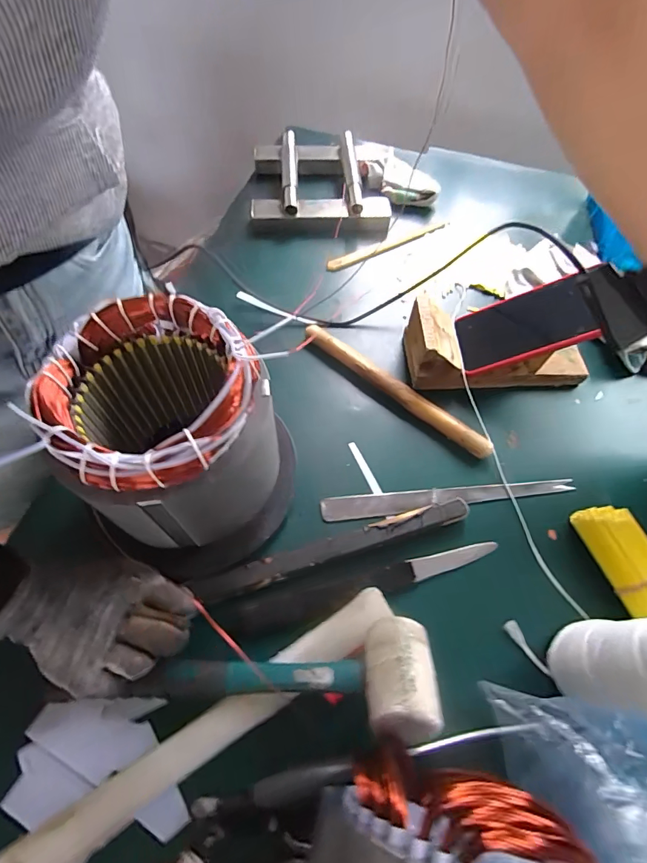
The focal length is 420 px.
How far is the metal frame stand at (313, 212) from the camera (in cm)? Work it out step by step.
Edge pixels: (249, 208), (391, 208)
Real size across the line of sight ≈ 21.3 cm
Apparent size = 391 - 249 = 142 px
Distance = focal length * real size / apparent size = 420 * 21.3 / 142 = 63.0 cm
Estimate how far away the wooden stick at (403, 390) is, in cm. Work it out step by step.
Edge pixels: (305, 329), (491, 454)
Real size across the line of sight ≈ 25.2 cm
Apparent size = sqrt((491 - 305)^2 + (454 - 329)^2) = 224 px
Distance = focal length * real size / apparent size = 420 * 25.2 / 224 = 47.2 cm
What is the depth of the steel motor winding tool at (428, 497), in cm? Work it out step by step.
Edge pixels: (321, 512), (573, 486)
Real size across the line of sight ≈ 25.4 cm
Apparent size = sqrt((573 - 321)^2 + (512 - 486)^2) = 253 px
Distance = focal length * real size / apparent size = 420 * 25.4 / 253 = 42.2 cm
